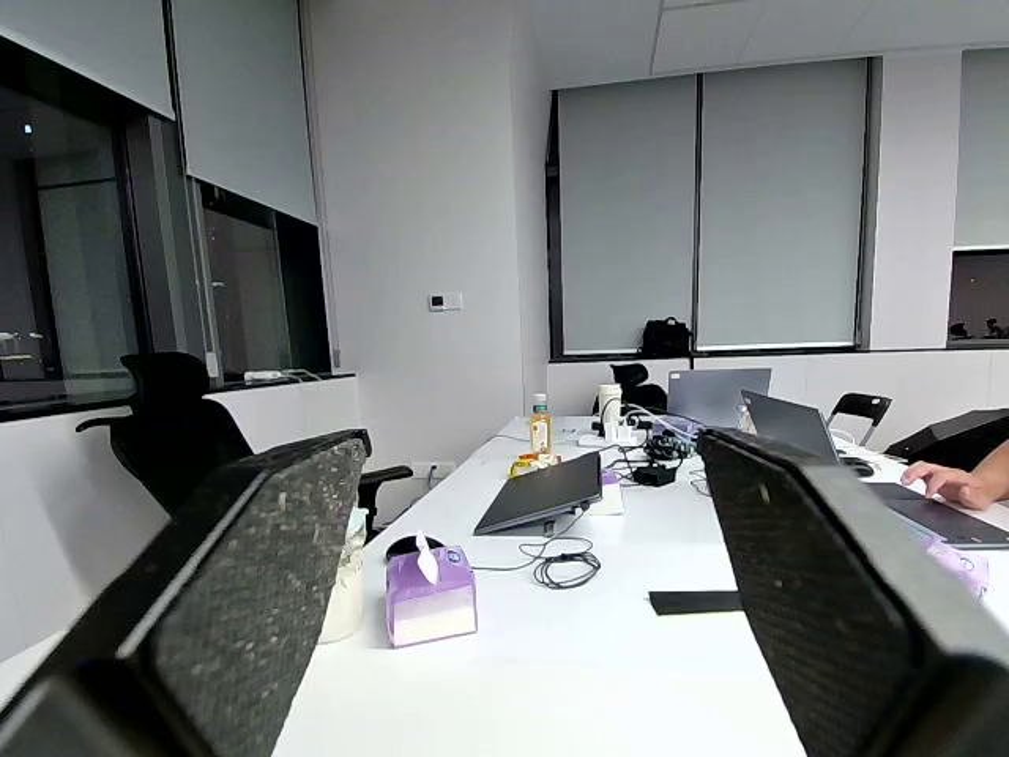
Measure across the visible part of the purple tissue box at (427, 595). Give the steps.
Actual span ~ 9.7 cm
Edge pixels: (387, 603), (474, 586)
Span in pixels = sqrt((474 - 387)**2 + (603 - 586)**2) = 89 px
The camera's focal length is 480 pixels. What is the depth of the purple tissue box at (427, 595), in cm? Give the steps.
Depth = focal length * actual span / span in pixels = 480 * 9.7 / 89 = 52.3 cm
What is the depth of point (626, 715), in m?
0.427
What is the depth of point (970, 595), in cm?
5.0
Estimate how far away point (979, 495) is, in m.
0.836
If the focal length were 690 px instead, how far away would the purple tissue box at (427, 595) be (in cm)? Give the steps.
Depth = focal length * actual span / span in pixels = 690 * 9.7 / 89 = 75.2 cm
